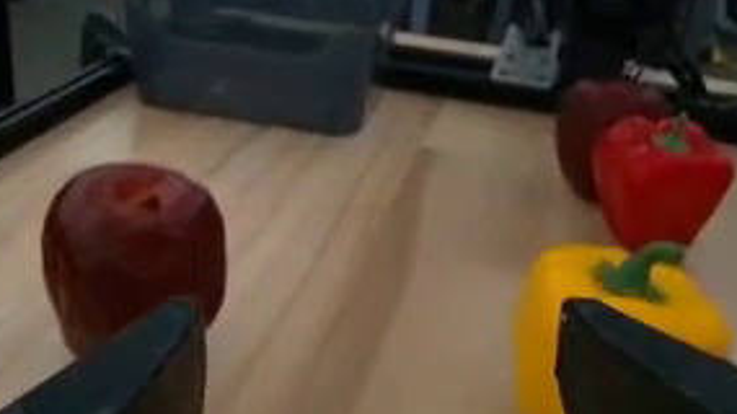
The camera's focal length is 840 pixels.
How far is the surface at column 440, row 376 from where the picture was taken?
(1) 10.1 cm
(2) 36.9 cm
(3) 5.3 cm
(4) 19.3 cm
2
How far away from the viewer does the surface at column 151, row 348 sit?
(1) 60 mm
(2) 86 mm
2
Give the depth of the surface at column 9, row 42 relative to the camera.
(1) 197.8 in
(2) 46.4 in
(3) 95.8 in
3
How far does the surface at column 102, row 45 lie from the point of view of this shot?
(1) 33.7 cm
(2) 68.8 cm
2
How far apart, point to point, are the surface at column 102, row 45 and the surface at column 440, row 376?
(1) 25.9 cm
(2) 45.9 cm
2
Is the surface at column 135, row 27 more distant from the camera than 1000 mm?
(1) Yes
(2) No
2
